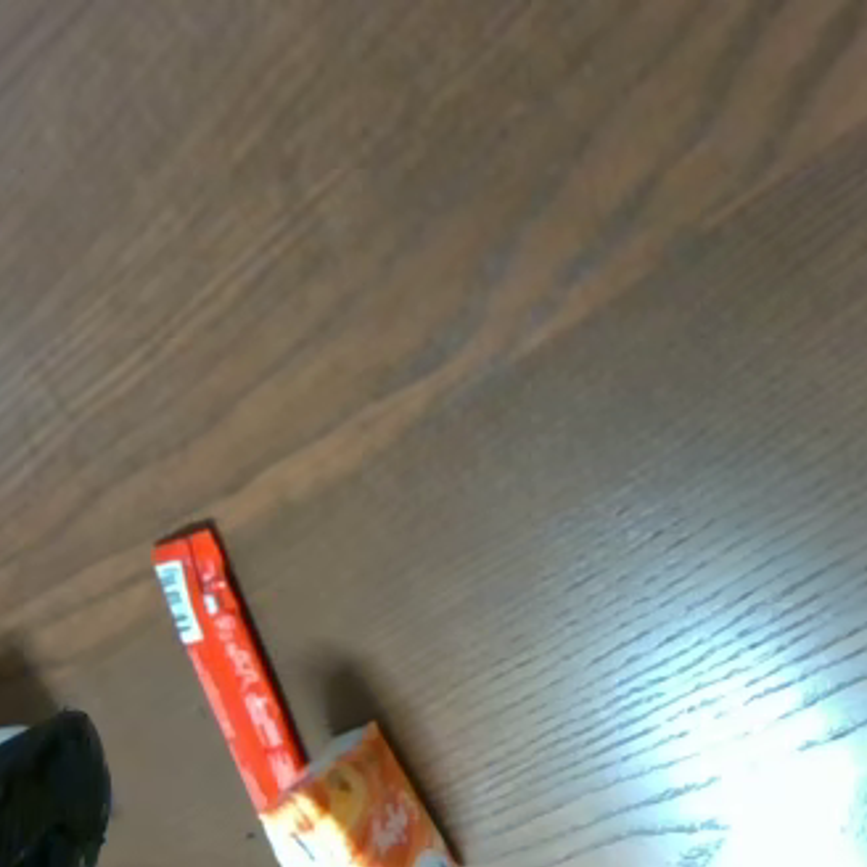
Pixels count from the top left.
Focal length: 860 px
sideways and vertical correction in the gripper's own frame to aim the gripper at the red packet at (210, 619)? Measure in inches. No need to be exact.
left 5 inches, down 5 inches
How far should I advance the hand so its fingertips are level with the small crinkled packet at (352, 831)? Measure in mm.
146 millimeters
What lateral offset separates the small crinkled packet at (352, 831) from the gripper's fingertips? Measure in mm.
left 60 millimeters
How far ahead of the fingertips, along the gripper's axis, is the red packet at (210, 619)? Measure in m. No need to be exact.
0.21 meters
